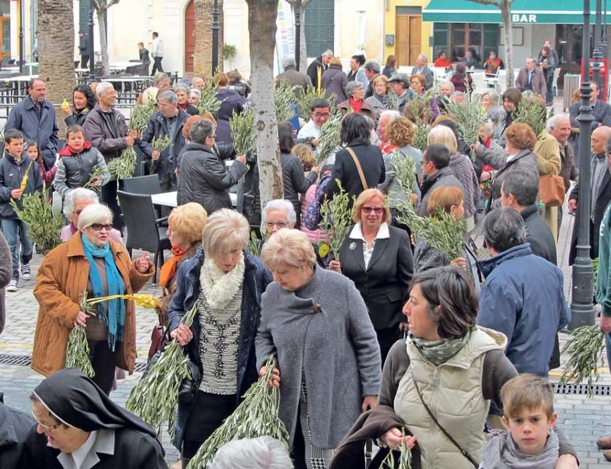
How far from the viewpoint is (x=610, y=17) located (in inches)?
1489

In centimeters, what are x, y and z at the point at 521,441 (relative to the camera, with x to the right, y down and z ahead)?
(88, 84, 452)

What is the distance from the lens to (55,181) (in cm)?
1221

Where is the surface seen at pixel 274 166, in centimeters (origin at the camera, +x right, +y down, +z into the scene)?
(-28, -62, 1005)

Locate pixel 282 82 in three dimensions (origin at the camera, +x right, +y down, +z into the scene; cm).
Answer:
(-33, -217, 1587)

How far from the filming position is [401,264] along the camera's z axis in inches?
300

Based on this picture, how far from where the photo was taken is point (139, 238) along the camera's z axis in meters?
12.6

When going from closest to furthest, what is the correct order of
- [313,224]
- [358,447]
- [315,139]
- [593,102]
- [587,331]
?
[358,447] < [587,331] < [313,224] < [315,139] < [593,102]

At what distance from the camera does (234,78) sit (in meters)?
18.2

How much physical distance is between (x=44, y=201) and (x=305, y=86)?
9631 mm

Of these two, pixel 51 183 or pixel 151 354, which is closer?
pixel 151 354

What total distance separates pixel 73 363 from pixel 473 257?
283cm

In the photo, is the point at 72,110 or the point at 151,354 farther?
the point at 72,110

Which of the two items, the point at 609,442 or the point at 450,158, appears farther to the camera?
the point at 450,158

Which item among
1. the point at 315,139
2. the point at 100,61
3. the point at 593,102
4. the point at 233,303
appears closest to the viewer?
the point at 233,303

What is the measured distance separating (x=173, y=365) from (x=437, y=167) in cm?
378

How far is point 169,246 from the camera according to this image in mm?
12523

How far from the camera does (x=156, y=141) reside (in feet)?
45.4

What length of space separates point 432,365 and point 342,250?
2.96 m

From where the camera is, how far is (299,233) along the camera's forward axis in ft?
19.4

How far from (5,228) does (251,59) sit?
3888 millimetres

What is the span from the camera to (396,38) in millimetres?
47625

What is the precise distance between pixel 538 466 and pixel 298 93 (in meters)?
14.3
